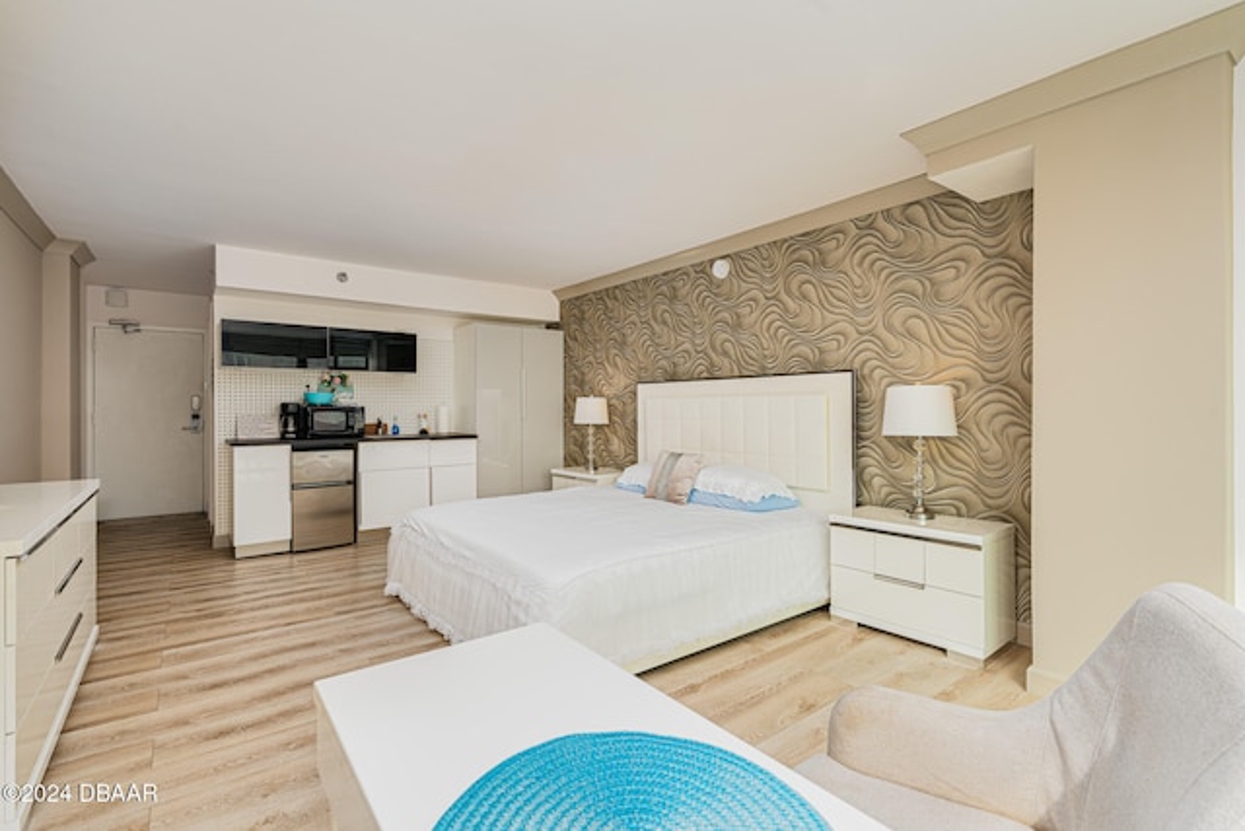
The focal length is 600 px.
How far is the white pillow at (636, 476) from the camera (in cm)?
461.3
